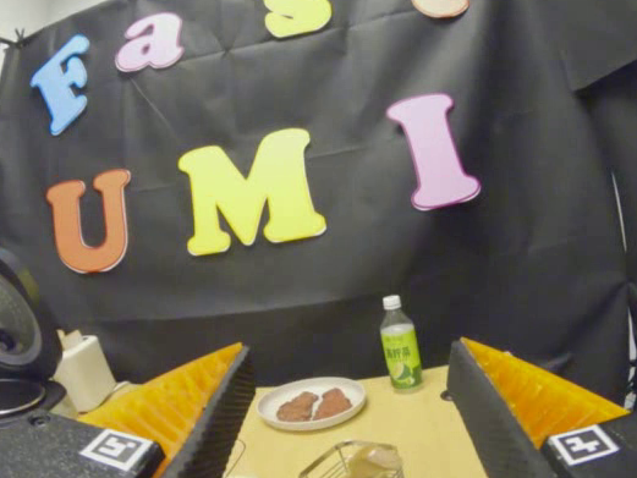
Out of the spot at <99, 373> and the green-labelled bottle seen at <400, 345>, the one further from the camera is the spot at <99, 373>.
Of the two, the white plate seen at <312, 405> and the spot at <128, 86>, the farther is the spot at <128, 86>.
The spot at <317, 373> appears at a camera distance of 90.8 cm.
